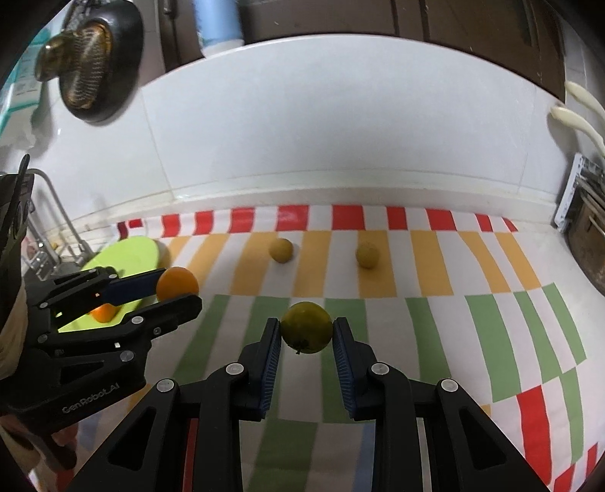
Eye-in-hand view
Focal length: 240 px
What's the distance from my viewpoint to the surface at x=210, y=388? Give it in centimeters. The distance between the lens and the surface at x=210, y=388 is 6.1 centimeters.
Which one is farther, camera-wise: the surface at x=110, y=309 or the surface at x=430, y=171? Out of the surface at x=110, y=309 and the surface at x=430, y=171, the one further from the camera is the surface at x=430, y=171.
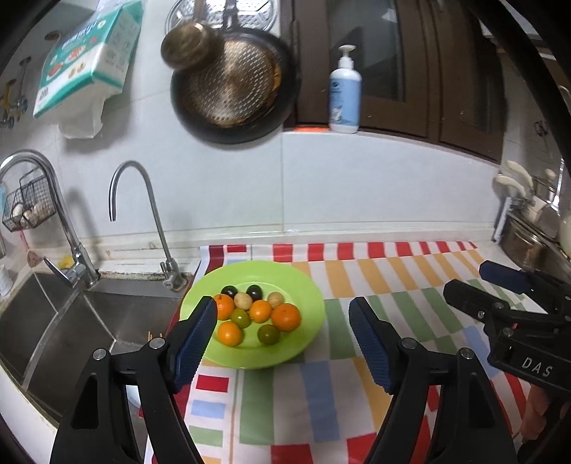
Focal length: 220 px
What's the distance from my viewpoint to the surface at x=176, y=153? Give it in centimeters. The distance between the lens and the surface at x=176, y=153 is 36.0 centimeters.
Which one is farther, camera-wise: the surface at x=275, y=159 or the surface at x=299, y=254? Out of the surface at x=275, y=159 and the surface at x=299, y=254, the one further from the camera is the surface at x=299, y=254.
